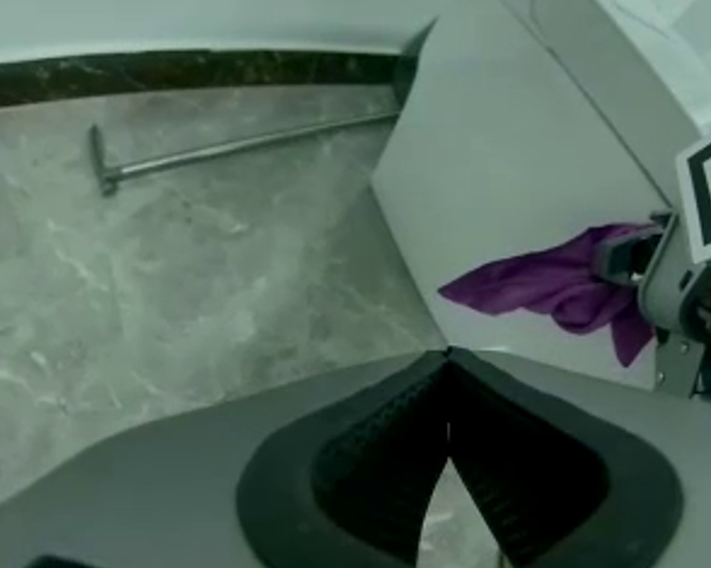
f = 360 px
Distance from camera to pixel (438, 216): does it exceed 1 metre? no
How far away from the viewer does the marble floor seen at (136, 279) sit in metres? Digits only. 0.503
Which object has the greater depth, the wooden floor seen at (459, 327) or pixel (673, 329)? no wooden floor in this image
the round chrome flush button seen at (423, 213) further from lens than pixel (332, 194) no round chrome flush button visible
